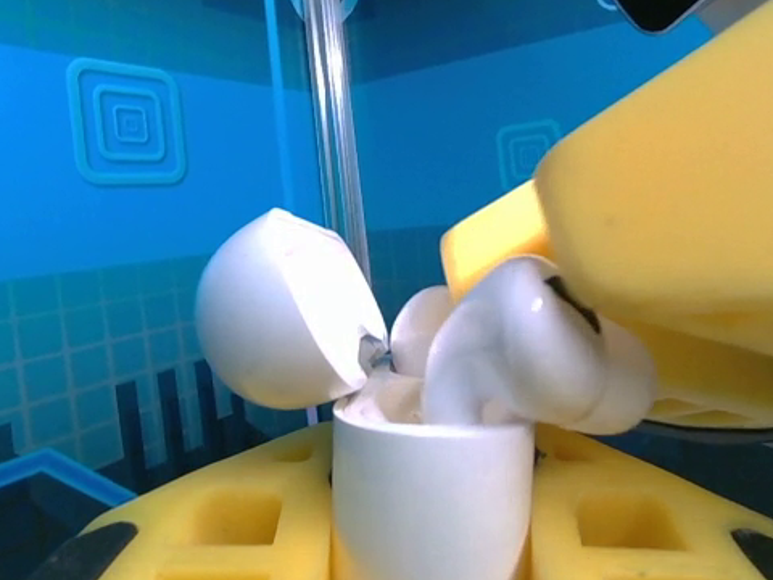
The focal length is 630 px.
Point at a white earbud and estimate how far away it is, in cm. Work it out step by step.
Pixel: (520, 350)
Opposite edges: (537, 420), (547, 261)
Size in pixels = √((547 − 537)² + (420 − 261)²) = 159 px
Physical size ≈ 1.5 cm
Depth = focal length × physical size ÷ size in pixels = 630 × 1.5 ÷ 159 = 5.9 cm
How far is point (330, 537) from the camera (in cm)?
6.0
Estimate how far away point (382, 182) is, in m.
0.800
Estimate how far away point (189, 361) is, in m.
0.628
